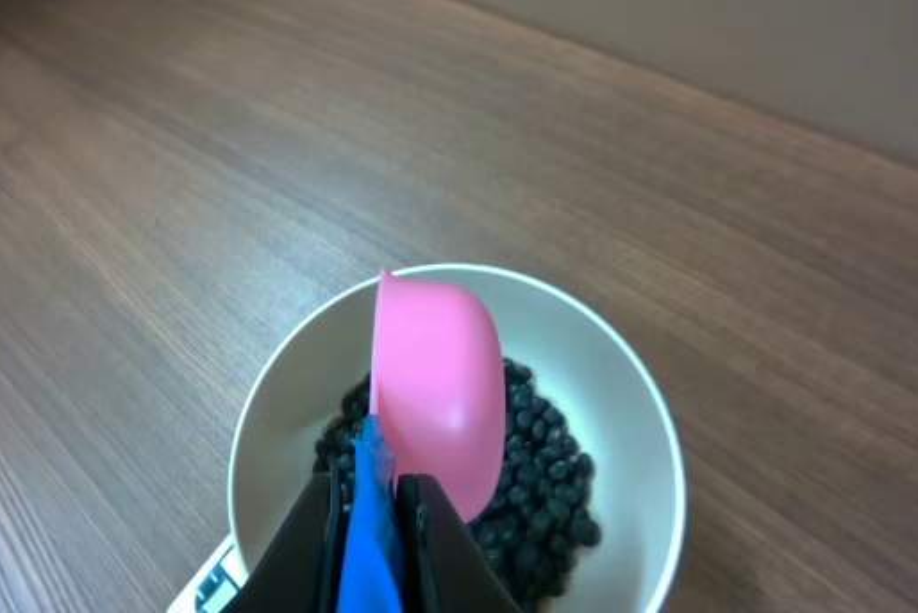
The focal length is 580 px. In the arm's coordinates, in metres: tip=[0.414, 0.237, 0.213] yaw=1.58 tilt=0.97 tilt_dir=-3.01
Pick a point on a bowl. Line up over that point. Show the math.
Bowl: pixel (592, 377)
Spot straight below the gripper: (458, 587)
Error right in the picture ~ 0.065 m
Error up in the picture ~ 0.075 m
Picture right, in the arm's axes = (cos(yaw), sin(yaw)) = (cos(1.58), sin(1.58)) = (-0.009, 1.000)
Picture up, in the arm's axes = (-sin(yaw), cos(yaw)) = (-1.000, -0.009)
Move = error right * picture right + error up * picture up = 0.065 * (-0.009, 1.000) + 0.075 * (-1.000, -0.009) = (-0.076, 0.064) m
Goal = tip + move = (0.414, 0.237) + (-0.076, 0.064) = (0.338, 0.301) m
Distance to move = sqrt((-0.076)**2 + 0.064**2) = 0.099 m
Lined up before the move (within 0.02 m)? 0.099 >= 0.02, so no
